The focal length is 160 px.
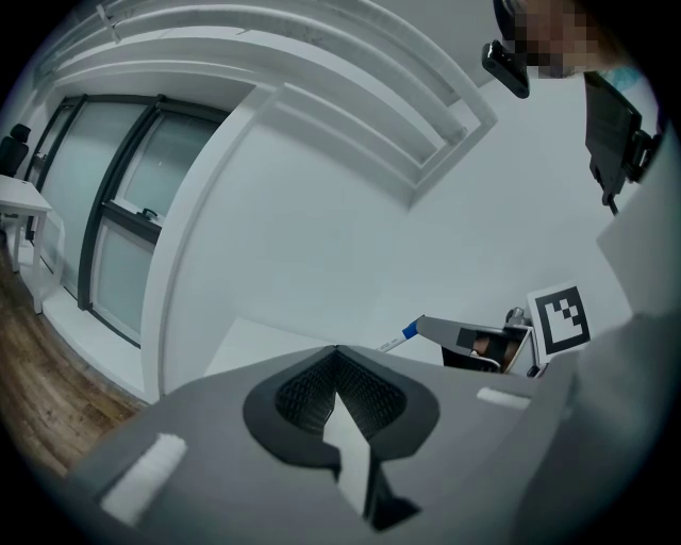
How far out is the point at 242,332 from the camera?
1.642 ft

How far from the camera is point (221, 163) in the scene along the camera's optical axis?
501 mm

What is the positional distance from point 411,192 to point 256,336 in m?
1.08

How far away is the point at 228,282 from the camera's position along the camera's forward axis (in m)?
0.58

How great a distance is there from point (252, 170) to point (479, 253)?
3.025 feet

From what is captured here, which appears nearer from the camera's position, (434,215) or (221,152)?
(221,152)

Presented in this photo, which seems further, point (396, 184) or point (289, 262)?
point (396, 184)

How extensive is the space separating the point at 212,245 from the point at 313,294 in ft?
1.56

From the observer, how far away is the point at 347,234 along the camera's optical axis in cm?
74.2

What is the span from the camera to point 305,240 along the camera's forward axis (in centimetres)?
67.7

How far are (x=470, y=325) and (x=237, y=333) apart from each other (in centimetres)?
62.1

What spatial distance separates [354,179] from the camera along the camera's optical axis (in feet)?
2.40

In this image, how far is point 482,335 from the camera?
0.418ft

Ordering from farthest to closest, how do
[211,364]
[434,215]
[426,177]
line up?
1. [426,177]
2. [434,215]
3. [211,364]

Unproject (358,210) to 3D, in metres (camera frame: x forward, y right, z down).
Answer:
(0.750, 0.089, -0.293)

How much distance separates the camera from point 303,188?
2.137 feet

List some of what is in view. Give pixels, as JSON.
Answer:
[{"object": "pen", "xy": [398, 339]}]

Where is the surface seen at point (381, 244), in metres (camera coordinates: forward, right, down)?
(0.813, 0.217, -0.136)
